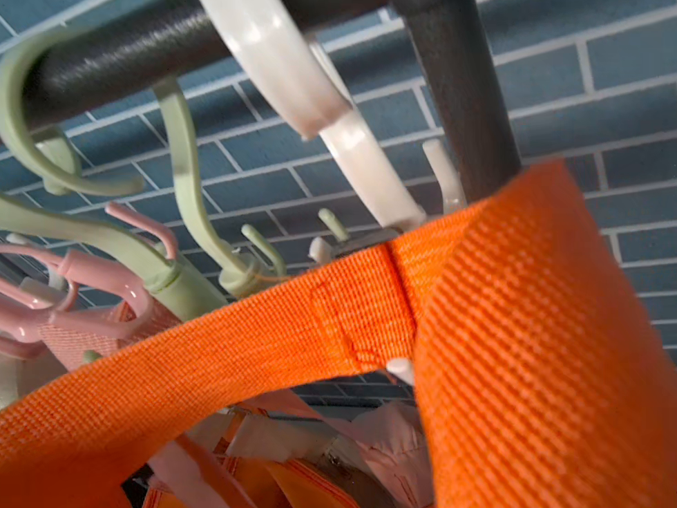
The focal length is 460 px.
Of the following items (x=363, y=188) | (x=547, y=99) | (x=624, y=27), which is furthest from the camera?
(x=547, y=99)

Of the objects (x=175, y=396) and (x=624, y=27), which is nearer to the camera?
(x=175, y=396)

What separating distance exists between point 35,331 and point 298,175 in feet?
0.80

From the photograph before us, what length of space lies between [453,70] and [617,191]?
1.041ft

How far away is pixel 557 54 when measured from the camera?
0.29 meters

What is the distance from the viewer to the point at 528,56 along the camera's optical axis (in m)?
0.30

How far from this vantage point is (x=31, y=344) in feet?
0.95

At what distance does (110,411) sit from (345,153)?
0.289 ft

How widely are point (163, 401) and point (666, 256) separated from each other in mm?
390

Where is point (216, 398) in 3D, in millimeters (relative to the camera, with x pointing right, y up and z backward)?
(-30, -36, -140)

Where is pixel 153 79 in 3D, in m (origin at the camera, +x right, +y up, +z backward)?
(-0.041, 0.039, -0.125)

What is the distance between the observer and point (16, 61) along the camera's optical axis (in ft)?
0.43

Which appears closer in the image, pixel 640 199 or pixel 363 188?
pixel 363 188

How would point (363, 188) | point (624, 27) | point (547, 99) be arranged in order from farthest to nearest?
point (547, 99), point (624, 27), point (363, 188)

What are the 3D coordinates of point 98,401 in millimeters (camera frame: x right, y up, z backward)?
(-58, -35, -143)

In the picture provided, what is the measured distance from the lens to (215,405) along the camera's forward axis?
142mm

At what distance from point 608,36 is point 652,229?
0.535 ft

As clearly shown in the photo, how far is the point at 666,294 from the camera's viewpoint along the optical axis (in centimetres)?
37.6

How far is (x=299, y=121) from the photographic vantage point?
0.10m

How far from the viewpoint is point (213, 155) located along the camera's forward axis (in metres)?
0.51

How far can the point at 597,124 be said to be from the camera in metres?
0.31

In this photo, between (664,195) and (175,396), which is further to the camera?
(664,195)
